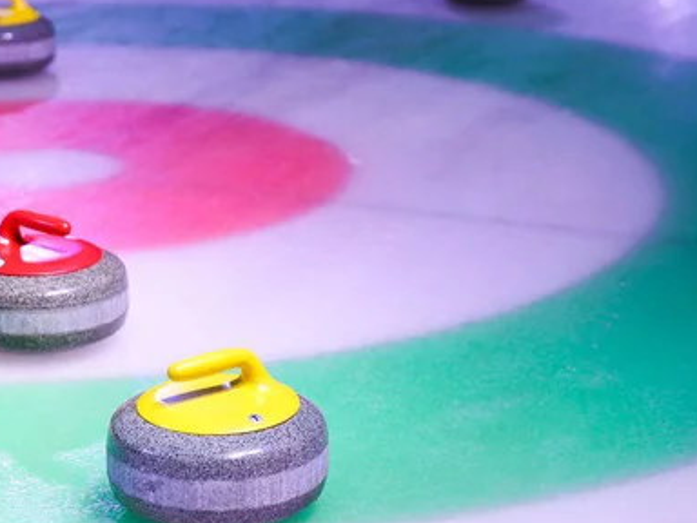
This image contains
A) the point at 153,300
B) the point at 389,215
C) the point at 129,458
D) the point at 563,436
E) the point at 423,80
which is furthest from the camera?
the point at 423,80

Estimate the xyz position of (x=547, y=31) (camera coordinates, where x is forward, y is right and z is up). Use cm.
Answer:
(819, 96, 110)

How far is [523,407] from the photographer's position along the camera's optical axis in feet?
12.9

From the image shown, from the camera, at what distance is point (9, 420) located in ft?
12.6

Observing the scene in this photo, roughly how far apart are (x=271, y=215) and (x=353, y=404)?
1.53m

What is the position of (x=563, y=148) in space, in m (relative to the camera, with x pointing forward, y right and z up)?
(6.24, 0.79, 0.42)

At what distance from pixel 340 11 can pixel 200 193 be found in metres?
3.29

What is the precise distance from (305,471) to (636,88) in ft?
14.0

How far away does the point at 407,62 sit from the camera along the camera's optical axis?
759 cm

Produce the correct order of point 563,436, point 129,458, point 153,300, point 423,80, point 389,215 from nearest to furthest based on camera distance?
1. point 129,458
2. point 563,436
3. point 153,300
4. point 389,215
5. point 423,80

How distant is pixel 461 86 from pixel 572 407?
11.2 ft

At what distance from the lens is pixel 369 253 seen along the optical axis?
5049 mm

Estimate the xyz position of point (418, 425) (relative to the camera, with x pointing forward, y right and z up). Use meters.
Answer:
(3.83, 0.16, -0.37)

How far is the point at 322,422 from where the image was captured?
3.32 metres

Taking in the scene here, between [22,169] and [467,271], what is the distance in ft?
5.91

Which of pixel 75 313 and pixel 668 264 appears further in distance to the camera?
pixel 668 264

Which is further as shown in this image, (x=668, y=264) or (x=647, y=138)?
(x=647, y=138)

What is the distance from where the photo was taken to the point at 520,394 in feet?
13.1

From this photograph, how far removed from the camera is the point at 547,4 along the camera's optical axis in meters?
8.83

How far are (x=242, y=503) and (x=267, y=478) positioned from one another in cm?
7

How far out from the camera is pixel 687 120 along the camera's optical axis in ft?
21.8

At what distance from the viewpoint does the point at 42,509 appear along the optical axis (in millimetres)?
3409

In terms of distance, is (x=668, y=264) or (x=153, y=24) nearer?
(x=668, y=264)
